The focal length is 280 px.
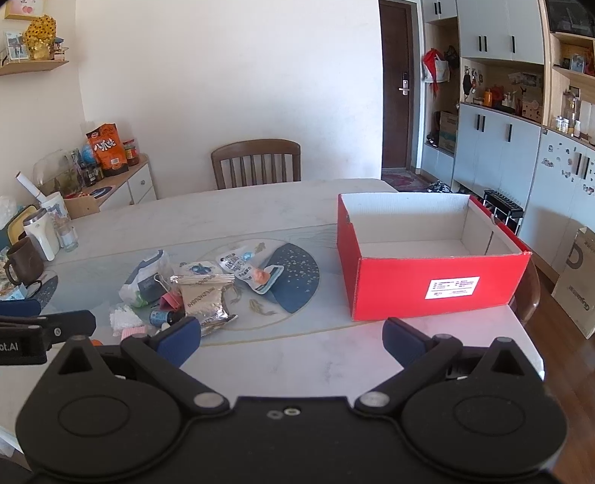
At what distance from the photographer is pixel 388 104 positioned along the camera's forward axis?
8.140ft

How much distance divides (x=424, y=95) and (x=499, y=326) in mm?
2774

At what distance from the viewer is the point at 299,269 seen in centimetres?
43.3

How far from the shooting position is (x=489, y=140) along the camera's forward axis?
1714 mm

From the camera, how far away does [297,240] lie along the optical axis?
509mm

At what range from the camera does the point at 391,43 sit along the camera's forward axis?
216.9 centimetres

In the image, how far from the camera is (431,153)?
8.479 feet

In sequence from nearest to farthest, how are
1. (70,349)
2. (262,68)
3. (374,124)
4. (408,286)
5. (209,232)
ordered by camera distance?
(70,349) → (408,286) → (209,232) → (262,68) → (374,124)

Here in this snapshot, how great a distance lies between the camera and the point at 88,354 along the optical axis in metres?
0.062

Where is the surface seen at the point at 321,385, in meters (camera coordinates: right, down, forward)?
(0.025, 0.146, 0.260)

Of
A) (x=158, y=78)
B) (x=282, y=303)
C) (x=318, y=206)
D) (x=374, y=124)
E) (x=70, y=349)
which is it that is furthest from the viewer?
(x=374, y=124)

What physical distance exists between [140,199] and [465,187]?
8.041 ft

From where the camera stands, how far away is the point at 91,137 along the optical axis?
0.889m

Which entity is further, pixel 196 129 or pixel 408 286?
pixel 196 129

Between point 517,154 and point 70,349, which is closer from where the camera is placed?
point 70,349

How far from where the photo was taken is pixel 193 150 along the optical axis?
1.169 meters

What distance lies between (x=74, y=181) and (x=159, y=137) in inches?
16.75

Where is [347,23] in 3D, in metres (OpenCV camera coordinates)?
(0.238, -1.042, 1.028)

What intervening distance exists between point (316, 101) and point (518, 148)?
145.5 centimetres

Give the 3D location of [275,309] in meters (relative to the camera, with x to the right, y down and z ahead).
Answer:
(-0.029, 0.088, 0.361)

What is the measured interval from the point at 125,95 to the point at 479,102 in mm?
2502

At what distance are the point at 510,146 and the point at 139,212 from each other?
2205 mm

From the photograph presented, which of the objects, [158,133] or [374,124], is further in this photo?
[374,124]
